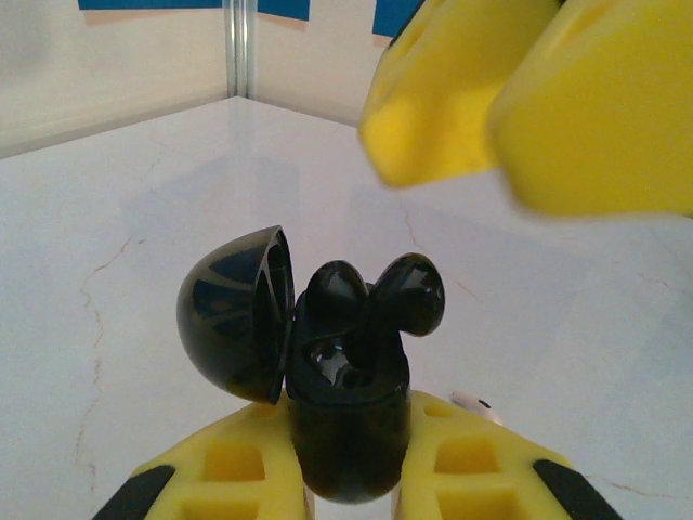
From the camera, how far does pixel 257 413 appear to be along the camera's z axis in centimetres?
7.7

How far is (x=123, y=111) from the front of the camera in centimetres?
57.6

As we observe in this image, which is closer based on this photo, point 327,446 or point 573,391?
point 327,446

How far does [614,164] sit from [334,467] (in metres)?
0.06

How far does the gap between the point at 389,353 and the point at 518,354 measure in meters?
0.24

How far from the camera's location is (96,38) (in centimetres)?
51.3

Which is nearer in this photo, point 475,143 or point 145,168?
point 475,143

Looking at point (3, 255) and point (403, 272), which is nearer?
point (403, 272)

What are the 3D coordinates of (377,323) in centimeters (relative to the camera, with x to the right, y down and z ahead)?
(0.5, 1.1, 7.5)

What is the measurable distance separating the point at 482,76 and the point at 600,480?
0.737 ft

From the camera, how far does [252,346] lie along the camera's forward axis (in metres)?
0.06

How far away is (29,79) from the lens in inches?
18.14

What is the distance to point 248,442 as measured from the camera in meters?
0.07

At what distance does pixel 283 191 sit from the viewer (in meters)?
0.45

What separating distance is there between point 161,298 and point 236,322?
0.836ft

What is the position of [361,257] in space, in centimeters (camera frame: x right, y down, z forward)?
(1.2, -0.2, 36.1)

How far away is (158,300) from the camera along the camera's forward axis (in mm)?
288

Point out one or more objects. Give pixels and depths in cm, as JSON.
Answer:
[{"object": "open black case", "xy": [349, 433], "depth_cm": 6.2}]
